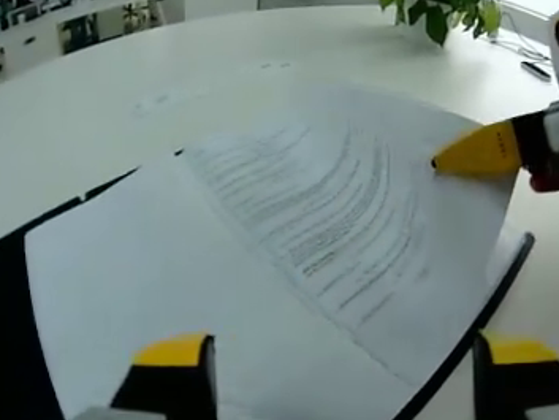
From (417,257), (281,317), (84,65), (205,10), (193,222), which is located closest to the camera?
(281,317)

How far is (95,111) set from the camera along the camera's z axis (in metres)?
0.441

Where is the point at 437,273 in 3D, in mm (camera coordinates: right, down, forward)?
(110, 47, 214)

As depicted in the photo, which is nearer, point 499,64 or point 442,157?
point 442,157

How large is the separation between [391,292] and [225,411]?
12.9 cm

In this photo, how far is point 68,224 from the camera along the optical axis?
0.872 feet

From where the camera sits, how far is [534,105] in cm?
48.6

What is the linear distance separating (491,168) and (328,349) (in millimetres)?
139

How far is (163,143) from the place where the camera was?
0.364 metres

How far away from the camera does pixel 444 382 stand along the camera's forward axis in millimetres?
165

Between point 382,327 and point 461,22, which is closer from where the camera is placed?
point 382,327

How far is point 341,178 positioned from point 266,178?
6.7 centimetres

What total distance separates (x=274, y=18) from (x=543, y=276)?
1.002 metres

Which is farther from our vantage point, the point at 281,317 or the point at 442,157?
the point at 281,317

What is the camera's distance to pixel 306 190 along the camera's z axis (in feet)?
0.937

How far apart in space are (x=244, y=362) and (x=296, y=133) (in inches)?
9.85

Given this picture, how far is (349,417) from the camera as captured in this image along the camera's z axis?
151mm

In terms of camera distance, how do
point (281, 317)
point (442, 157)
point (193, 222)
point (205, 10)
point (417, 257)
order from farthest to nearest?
point (205, 10), point (193, 222), point (417, 257), point (281, 317), point (442, 157)

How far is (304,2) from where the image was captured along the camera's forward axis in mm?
2803

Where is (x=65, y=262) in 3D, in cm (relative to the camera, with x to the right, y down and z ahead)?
(-18.1, 4.5, 23.5)

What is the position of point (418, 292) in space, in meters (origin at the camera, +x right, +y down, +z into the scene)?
(0.091, 0.057, 0.205)

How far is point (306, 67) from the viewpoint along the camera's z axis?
549 millimetres

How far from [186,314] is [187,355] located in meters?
0.115
